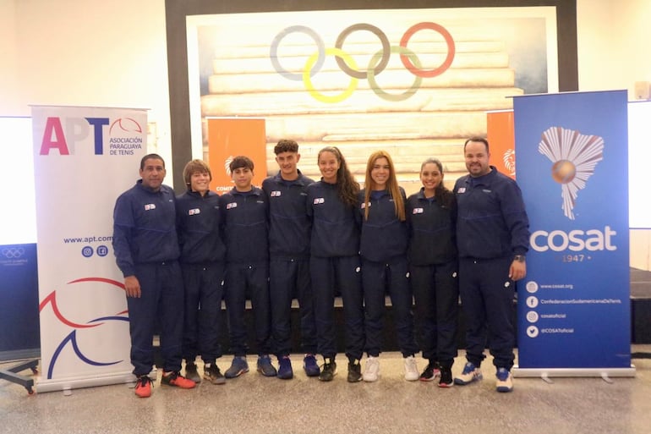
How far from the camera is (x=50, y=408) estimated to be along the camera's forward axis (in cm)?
358

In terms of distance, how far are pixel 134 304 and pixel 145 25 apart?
179 inches

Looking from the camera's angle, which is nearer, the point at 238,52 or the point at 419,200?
the point at 419,200

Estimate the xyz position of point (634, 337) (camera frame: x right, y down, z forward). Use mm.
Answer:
(2630, 1022, 4664)

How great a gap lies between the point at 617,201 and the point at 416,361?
1.89 meters

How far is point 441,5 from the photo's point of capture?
7023 mm

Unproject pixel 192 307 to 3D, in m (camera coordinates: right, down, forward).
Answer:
(-0.95, 0.65, 3.91)

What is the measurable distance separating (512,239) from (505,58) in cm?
429

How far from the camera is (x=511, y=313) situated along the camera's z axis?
3662mm

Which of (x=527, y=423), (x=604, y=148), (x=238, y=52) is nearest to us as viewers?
(x=527, y=423)

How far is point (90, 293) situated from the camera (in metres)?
3.94

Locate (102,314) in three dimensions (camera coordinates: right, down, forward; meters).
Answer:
(-1.61, 0.70, 3.96)

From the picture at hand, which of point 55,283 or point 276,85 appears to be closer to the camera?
point 55,283

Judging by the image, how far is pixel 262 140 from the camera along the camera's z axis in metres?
6.38

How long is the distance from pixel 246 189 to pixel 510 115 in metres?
3.56

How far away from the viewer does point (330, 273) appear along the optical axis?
3.84 meters

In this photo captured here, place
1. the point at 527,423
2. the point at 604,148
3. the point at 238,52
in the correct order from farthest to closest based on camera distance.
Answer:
the point at 238,52, the point at 604,148, the point at 527,423

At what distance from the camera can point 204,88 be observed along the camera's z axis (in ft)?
23.1

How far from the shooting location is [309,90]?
7.11 meters

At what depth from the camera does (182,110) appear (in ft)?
23.0

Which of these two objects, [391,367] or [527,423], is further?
[391,367]

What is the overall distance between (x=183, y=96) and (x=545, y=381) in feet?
17.6

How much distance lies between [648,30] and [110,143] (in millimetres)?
5932
